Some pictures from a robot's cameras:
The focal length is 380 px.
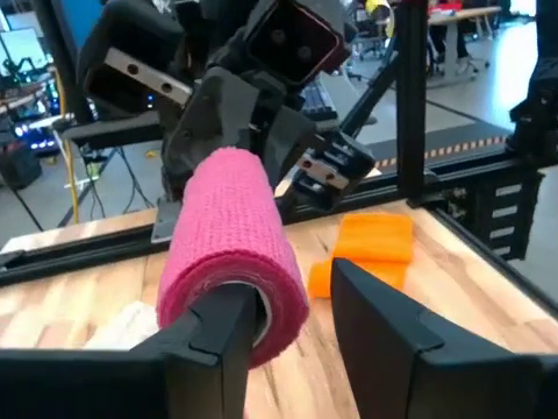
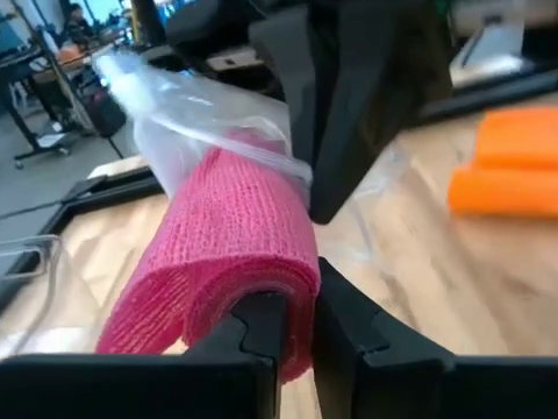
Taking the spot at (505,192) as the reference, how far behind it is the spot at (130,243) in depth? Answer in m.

~0.139 meters

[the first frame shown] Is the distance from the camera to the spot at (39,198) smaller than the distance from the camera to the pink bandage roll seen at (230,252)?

No

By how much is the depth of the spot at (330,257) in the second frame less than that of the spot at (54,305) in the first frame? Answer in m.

0.176 meters

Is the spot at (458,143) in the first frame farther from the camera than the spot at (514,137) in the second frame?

Yes

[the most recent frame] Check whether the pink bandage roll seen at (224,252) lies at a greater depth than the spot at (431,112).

No

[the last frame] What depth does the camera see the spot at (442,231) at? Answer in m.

~0.348 meters

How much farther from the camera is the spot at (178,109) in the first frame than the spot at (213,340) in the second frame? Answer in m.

0.184 meters

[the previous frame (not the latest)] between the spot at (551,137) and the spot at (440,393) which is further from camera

The spot at (551,137)

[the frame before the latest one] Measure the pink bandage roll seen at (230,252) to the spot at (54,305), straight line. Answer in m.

~0.558 meters

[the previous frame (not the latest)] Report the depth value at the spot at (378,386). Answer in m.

~0.075 meters

